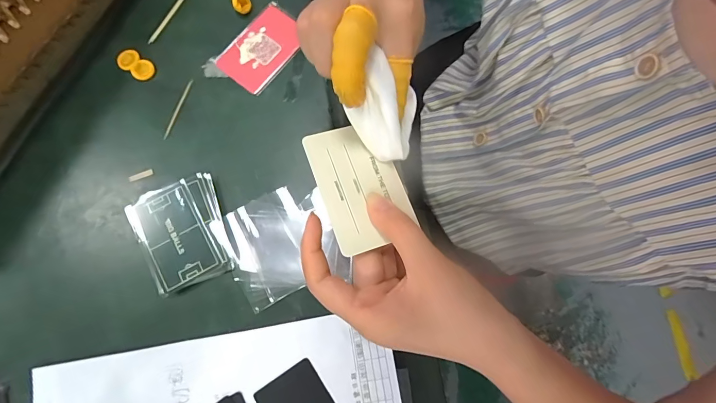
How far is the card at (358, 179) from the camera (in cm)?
23.7
